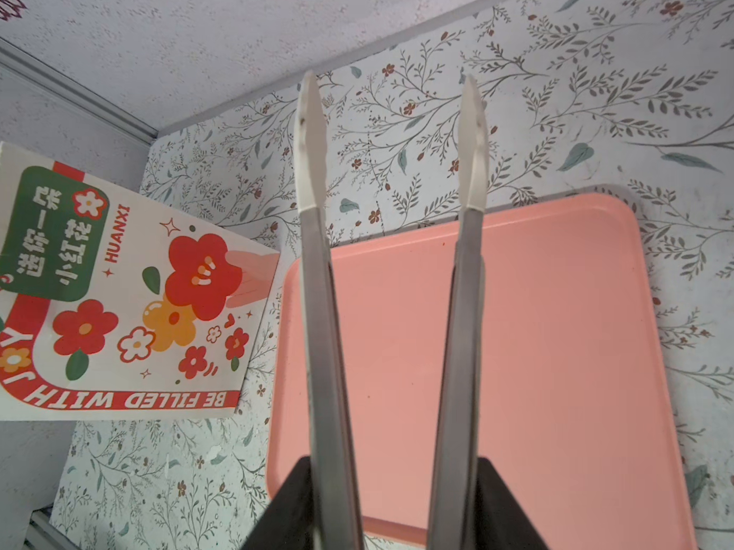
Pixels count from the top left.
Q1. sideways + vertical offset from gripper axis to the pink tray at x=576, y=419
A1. Right 5.6 inches; down 5.1 inches.

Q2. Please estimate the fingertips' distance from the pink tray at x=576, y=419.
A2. 9.2 inches.

